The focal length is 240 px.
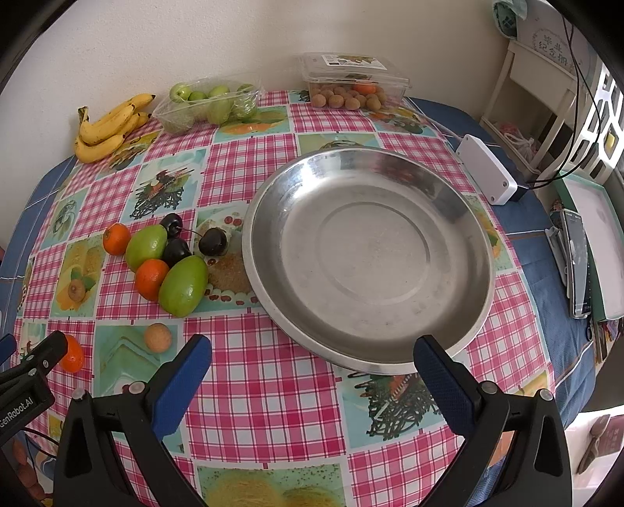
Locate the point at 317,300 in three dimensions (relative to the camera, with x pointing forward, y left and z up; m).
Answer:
(0.194, -0.005, -0.026)

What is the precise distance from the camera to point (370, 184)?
0.253m

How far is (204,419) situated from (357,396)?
119 mm

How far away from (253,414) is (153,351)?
9.7 centimetres

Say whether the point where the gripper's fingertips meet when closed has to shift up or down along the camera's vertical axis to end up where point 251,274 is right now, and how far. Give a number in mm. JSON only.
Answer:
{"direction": "up", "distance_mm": 32}

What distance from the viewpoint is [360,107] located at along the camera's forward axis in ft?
1.133

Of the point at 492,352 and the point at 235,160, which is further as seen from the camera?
the point at 235,160

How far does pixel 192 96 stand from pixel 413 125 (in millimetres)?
403

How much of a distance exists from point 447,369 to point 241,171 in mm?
281

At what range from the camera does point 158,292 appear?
0.172 meters

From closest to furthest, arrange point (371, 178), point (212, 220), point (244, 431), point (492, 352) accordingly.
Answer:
point (244, 431) → point (492, 352) → point (212, 220) → point (371, 178)

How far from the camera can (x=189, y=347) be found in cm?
8.6

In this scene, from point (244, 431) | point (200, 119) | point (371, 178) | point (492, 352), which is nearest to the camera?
point (244, 431)

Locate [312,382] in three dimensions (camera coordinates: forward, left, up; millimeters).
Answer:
(164, -1, -85)

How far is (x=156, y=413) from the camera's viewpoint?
0.052 metres

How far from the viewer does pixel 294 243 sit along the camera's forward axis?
21.8cm

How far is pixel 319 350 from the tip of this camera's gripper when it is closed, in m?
0.023

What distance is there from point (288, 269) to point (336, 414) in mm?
124

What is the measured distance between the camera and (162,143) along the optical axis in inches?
11.97

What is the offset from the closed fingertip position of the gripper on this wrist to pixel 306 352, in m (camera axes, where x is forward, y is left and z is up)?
(0.045, 0.004, -0.028)

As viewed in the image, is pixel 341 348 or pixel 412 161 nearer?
pixel 341 348

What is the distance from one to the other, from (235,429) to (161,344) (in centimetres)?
8.8

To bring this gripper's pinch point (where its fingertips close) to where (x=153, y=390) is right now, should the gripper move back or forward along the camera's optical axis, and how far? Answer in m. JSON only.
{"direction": "back", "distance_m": 0.070}

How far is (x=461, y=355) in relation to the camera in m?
0.170

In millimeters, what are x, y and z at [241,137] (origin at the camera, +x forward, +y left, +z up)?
(296, 99, 188)

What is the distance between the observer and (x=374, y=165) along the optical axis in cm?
24.8

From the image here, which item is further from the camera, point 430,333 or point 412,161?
point 412,161
